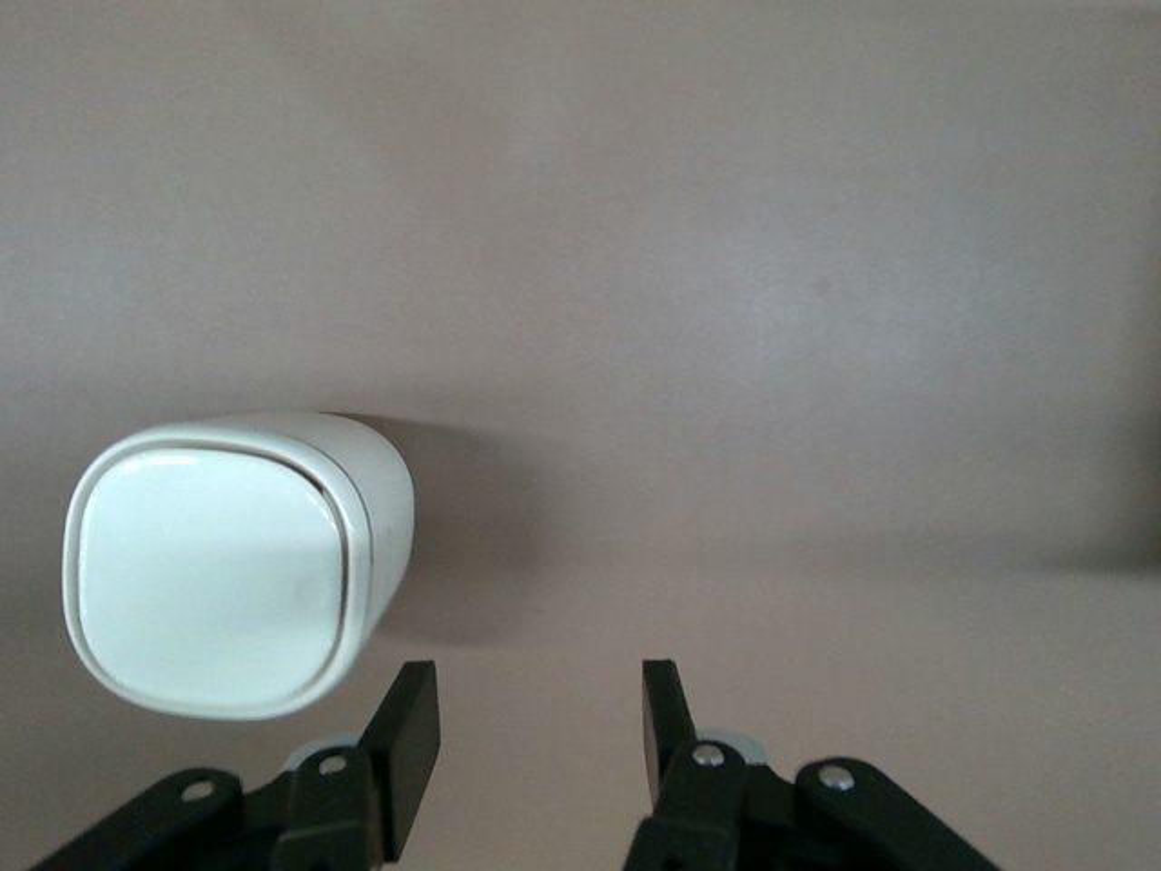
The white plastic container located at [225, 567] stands fourteen centimetres high.
